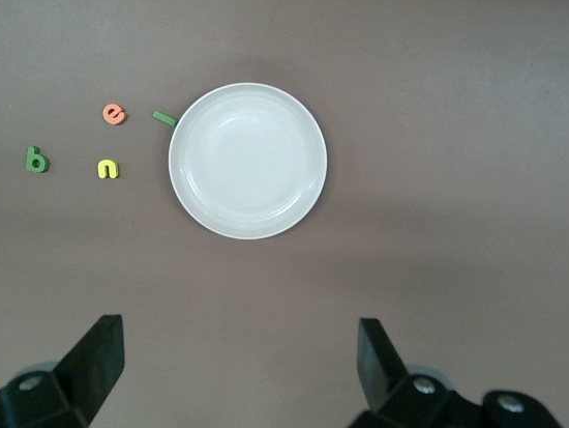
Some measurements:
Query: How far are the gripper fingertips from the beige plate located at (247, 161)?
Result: The gap is 36.8 cm.
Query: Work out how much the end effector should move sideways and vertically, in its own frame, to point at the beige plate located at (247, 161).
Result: It's 1.5 cm to the left and 4.3 cm up.
